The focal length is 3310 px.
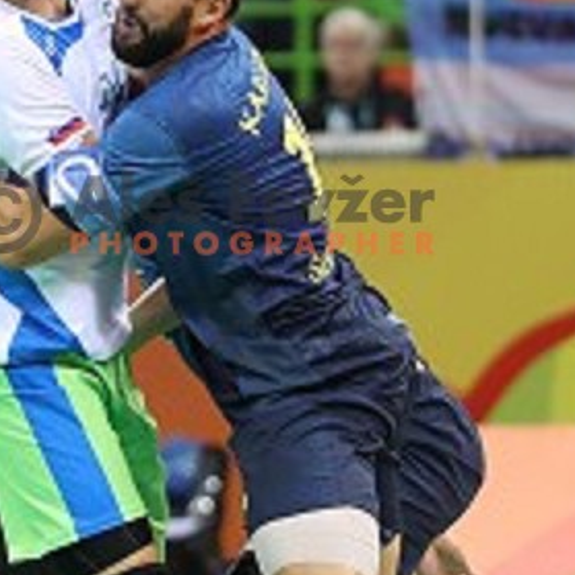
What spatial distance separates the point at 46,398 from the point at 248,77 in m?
0.89

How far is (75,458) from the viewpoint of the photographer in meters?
7.48

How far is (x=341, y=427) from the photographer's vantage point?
726 cm

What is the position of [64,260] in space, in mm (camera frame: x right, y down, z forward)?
(-510, -61, 7579)

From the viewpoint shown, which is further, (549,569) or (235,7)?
(549,569)

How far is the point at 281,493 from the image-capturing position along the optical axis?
716cm

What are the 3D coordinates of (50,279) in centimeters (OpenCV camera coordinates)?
(-54, -2, 759)

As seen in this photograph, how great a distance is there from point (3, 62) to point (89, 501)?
1.01 m

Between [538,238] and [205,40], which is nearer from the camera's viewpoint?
[205,40]

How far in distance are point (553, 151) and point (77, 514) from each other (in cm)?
606

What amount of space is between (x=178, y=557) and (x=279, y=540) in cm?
528

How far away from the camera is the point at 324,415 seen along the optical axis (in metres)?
7.25

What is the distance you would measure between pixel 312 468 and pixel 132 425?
734 millimetres

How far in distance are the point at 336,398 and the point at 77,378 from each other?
66 cm

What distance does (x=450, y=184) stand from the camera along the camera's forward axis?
514 inches

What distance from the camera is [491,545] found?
1204 cm

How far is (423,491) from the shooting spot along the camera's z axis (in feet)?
25.1

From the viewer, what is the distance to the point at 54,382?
7550 millimetres

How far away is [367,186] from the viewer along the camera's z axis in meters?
12.3

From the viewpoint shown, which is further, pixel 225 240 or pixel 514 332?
pixel 514 332

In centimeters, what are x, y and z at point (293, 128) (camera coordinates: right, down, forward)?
(1, -35, 740)
